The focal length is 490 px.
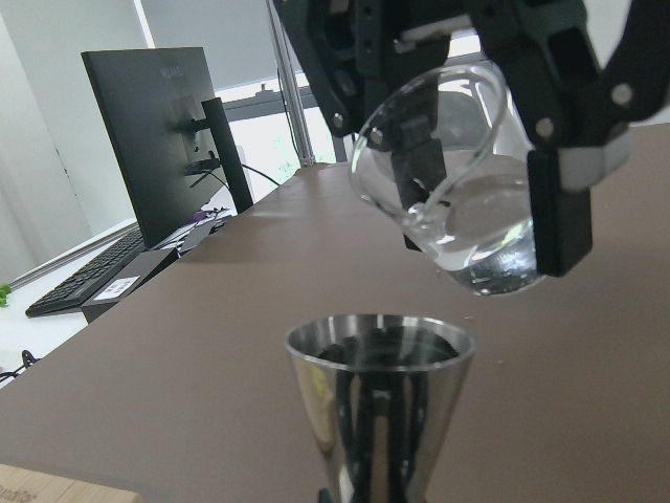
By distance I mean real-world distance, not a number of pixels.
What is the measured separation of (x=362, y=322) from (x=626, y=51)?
8.9cm

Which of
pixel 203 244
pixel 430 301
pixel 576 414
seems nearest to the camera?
pixel 576 414

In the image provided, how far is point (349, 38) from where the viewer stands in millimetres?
172

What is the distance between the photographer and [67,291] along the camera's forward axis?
1.020 meters

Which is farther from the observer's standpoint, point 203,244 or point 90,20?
point 90,20

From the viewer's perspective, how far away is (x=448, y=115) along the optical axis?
0.454ft

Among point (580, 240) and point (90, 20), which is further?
point (90, 20)

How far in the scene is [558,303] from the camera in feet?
1.594

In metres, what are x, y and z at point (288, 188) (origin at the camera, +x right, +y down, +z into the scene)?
(-0.113, -0.158, 1.162)

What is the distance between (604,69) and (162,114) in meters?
0.922

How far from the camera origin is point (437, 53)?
0.159 metres

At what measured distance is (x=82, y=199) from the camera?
215.8 cm

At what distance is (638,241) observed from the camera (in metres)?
0.567

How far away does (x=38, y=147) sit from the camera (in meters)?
2.070

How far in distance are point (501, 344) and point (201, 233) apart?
2.714 ft

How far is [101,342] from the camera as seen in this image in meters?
0.615

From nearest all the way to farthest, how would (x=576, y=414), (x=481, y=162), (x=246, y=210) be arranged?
(x=481, y=162) → (x=576, y=414) → (x=246, y=210)

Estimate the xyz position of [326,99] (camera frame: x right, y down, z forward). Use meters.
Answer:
(-0.004, -0.058, 0.182)

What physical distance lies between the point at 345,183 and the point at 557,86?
38.24 inches

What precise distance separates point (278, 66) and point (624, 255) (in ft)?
3.071

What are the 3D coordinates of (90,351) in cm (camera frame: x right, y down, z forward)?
(-30.1, 11.9, 59.7)

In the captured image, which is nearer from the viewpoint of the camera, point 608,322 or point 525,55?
point 525,55

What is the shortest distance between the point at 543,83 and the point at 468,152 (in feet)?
0.083
